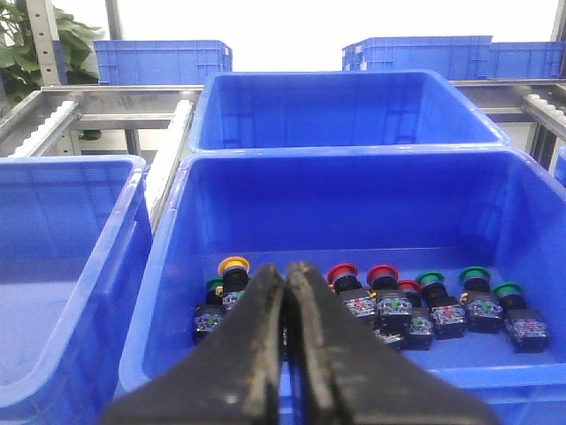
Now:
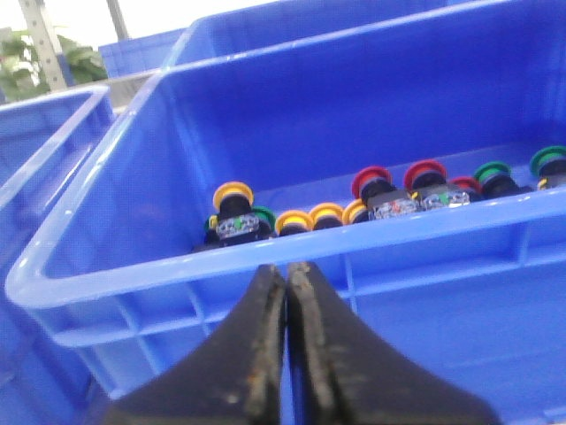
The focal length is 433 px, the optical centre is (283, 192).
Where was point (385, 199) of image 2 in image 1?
[352, 296]
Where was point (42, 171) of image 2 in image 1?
[109, 255]
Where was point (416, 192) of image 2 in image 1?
[375, 292]
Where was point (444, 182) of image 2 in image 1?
[396, 287]
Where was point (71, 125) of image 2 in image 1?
[122, 205]
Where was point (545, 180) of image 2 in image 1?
[466, 294]
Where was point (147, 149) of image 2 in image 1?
[181, 234]
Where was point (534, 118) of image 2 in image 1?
[470, 232]
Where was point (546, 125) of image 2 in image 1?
[477, 239]
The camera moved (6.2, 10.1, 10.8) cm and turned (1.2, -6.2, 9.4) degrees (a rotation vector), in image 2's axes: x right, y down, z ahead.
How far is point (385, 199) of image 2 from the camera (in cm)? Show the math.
In image 1: (352, 296)
Lens distortion: small
Corrected for the turn = (352, 296) rotated by (-1.2, 6.2, -9.4) degrees = (419, 291)
Parallax in y = 291 - 199 = 92 px
Pixels from centre = 291 - 192 = 99 px
Depth = (focal length × move down - pixels from centre × move ahead) / parallax = (433 × 10.1 - 99 × 10.8) / 92 = (4373.3 - 1069.2) / 92 = 3304.1 / 92 = 35.9 cm
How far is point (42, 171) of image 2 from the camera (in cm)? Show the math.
In image 1: (109, 255)
Lens distortion: small
Corrected for the turn = (109, 255) rotated by (-1.2, 6.2, -9.4) degrees = (173, 285)
Parallax in x = 173 - 42 = 131 px
Pixels from centre = 173 - 283 = -110 px
Depth = (focal length × move right - pixels from centre × move ahead) / parallax = (433 × 6.2 - (-110) × 10.8) / 131 = (2684.6 - (-1188)) / 131 = 3872.6 / 131 = 29.6 cm
